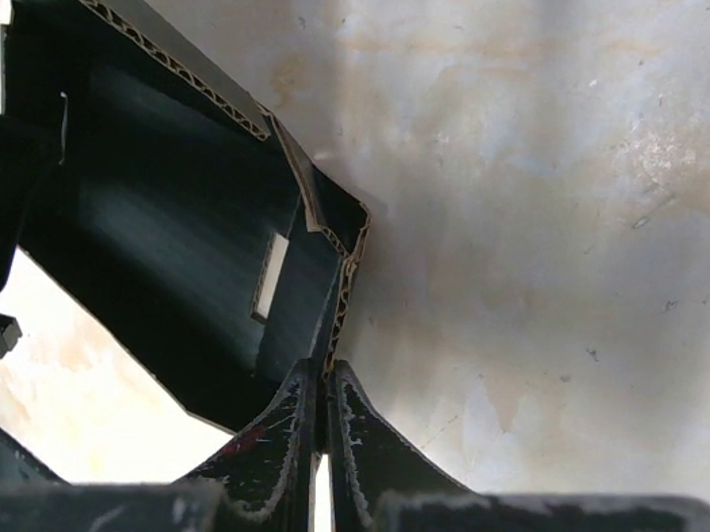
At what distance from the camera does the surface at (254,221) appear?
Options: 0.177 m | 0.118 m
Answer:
0.177 m
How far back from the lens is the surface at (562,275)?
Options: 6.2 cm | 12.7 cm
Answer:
12.7 cm
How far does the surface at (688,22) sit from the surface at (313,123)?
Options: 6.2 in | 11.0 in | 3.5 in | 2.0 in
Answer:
3.5 in
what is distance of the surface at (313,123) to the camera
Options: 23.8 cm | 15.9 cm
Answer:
15.9 cm
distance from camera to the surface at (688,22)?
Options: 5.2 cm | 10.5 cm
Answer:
10.5 cm
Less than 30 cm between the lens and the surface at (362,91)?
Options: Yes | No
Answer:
Yes
